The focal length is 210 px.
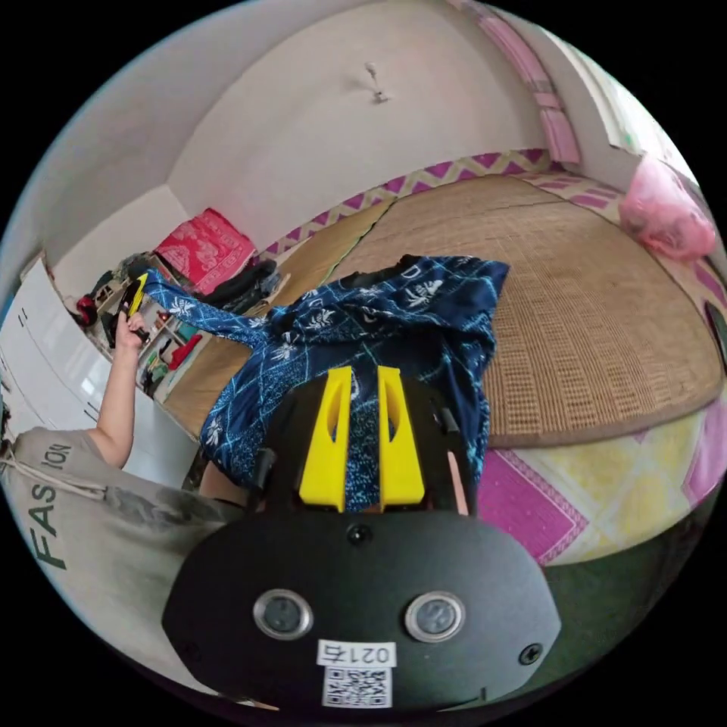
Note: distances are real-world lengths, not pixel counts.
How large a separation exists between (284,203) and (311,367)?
276.1 cm

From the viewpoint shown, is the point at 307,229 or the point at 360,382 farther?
the point at 307,229

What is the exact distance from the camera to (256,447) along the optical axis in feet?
1.27

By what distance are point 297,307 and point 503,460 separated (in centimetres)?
71.1

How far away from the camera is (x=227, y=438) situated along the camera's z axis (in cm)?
43.5

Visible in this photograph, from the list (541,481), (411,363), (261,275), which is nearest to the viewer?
(541,481)

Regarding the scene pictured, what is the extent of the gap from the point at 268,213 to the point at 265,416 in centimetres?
300.0

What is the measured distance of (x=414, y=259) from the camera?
534mm

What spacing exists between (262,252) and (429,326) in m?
3.38

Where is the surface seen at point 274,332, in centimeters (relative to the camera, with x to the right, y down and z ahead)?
(-30.0, -13.2, 65.3)

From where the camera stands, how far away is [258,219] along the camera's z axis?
7.450 feet

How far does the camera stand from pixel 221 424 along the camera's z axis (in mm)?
467

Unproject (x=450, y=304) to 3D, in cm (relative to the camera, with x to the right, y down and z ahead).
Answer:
(14.1, -11.7, 34.2)

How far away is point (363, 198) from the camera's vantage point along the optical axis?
1.84 m

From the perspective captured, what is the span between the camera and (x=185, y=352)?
5.313ft

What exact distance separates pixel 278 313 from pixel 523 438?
75.7cm

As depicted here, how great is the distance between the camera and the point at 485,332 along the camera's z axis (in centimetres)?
27.9

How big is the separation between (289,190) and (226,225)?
1.23 m

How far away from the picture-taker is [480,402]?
0.24 meters

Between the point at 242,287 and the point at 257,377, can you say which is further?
the point at 242,287

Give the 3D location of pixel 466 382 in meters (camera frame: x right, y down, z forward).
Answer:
(0.123, 0.010, 0.251)

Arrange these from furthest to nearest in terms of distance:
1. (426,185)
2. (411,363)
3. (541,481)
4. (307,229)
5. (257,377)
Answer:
(307,229) → (426,185) → (257,377) → (411,363) → (541,481)

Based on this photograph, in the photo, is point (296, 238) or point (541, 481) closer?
point (541, 481)
